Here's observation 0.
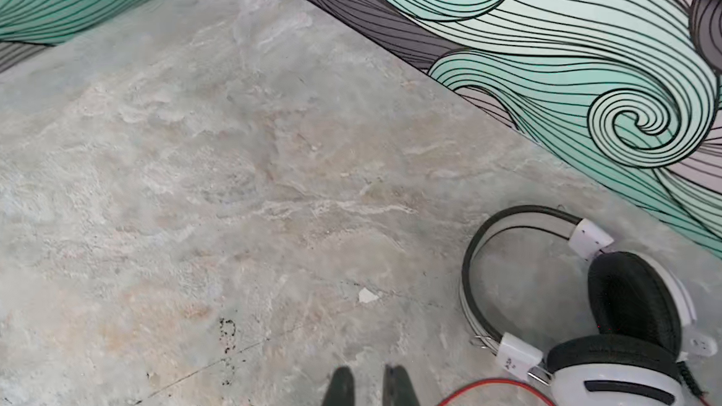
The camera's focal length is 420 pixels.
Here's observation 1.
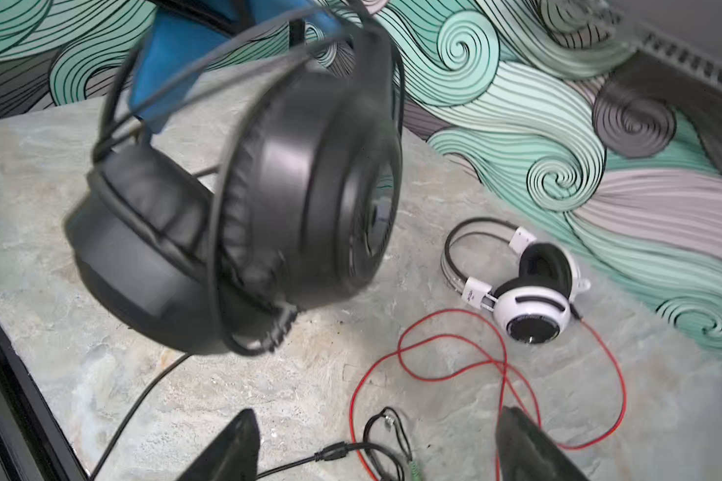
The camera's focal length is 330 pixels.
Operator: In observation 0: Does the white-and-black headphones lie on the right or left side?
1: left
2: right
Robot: 2: right
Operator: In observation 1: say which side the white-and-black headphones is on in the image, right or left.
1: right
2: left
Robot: 1: right
